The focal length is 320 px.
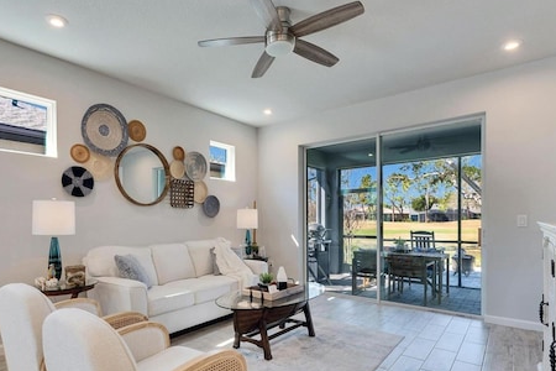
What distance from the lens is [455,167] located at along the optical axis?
447 cm

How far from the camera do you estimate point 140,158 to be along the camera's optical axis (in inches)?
156

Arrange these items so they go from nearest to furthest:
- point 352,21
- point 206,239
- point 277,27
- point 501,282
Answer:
point 277,27
point 352,21
point 501,282
point 206,239

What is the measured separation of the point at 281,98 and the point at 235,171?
1.47 m

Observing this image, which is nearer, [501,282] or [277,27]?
[277,27]

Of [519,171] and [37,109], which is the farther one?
[519,171]

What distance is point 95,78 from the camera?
355 centimetres

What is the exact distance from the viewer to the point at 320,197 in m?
5.58

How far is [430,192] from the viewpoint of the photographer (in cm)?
460

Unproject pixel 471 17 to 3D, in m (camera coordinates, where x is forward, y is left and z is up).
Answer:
(3.01, -1.55, 1.36)

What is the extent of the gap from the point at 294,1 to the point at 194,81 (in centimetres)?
172

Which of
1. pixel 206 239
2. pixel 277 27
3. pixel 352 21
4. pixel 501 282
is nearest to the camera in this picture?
pixel 277 27

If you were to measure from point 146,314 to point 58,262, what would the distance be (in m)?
0.92

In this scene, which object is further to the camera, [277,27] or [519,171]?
[519,171]

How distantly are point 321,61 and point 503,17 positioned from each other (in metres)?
1.51

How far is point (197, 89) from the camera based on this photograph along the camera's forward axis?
415cm

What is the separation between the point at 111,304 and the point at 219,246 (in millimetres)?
1709

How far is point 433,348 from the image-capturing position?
3085 mm

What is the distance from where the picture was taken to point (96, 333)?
101 cm

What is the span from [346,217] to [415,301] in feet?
4.93

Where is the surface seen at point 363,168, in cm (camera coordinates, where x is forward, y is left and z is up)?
(511, -125, 23)

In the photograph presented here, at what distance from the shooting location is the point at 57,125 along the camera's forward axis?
10.4 feet

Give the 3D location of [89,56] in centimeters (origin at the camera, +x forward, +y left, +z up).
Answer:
(318, 193, 131)
